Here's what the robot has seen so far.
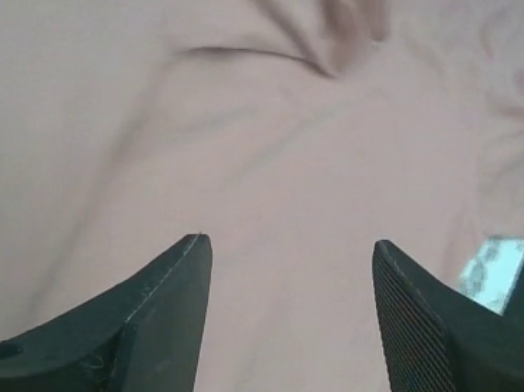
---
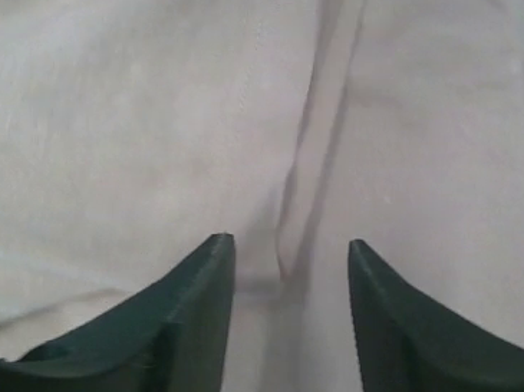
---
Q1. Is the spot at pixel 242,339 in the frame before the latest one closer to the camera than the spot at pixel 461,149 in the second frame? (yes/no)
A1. no

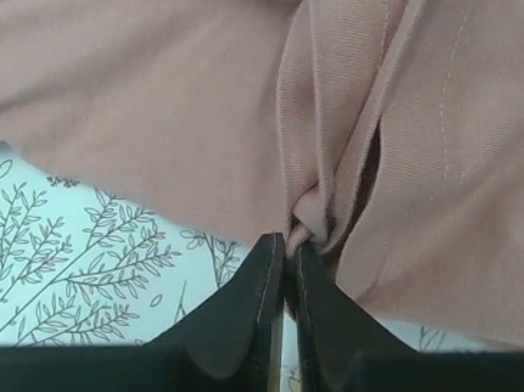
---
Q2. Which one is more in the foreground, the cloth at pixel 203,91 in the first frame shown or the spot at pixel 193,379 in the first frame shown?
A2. spot at pixel 193,379 in the first frame shown

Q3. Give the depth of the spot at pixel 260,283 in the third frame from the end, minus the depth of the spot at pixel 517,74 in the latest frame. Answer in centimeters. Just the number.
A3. 14.6

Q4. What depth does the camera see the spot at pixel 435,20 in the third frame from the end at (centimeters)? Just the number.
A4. 35.5

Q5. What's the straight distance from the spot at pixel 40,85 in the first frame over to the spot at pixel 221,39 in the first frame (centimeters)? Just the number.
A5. 8.9

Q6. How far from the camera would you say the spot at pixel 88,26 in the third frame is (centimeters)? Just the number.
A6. 20.6

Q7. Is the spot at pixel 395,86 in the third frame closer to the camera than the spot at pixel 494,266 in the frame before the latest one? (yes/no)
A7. yes

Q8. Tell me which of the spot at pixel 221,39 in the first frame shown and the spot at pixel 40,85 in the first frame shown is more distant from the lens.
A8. spot at pixel 221,39 in the first frame shown

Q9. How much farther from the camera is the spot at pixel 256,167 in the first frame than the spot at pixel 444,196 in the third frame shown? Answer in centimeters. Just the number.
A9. 14.4

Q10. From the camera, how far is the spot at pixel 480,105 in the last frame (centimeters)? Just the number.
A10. 15.0

